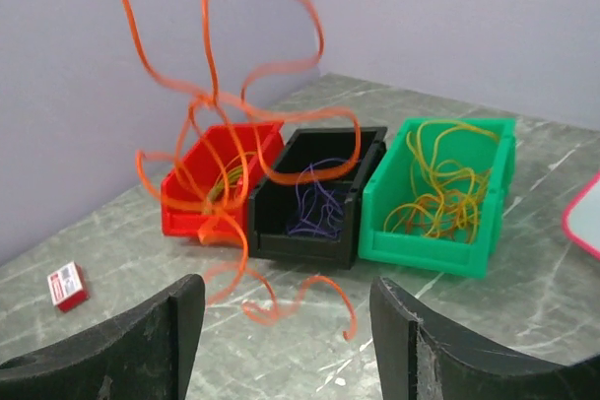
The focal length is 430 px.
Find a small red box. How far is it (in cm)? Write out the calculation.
Location: (66, 285)
Opposite edges: (51, 297), (82, 278)
Span in pixels = sqrt((82 - 51)^2 + (297 - 278)^2) = 36 px
True span: about 4.3 cm
Depth = focal length * true span / span in pixels = 430 * 4.3 / 36 = 51.4 cm
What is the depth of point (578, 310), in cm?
35.7
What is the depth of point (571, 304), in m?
0.362
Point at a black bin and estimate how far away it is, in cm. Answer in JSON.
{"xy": [284, 240], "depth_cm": 45.5}
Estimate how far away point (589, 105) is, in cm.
52.0
